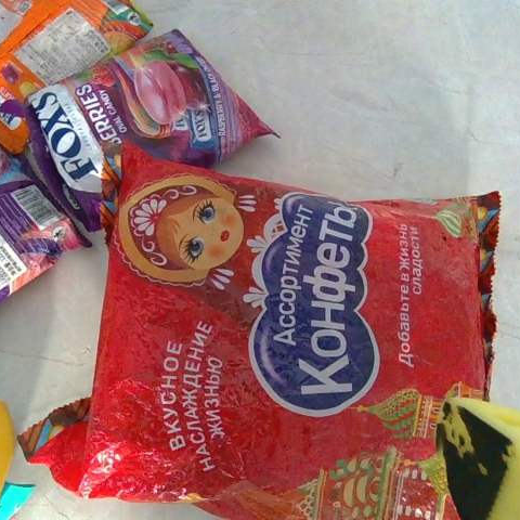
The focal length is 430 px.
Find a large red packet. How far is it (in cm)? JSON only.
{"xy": [287, 359], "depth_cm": 19.8}
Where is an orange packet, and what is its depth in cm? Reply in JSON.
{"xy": [28, 49], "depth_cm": 32.7}
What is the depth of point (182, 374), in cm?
19.6
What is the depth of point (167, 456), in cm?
19.2
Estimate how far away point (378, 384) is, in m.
0.199
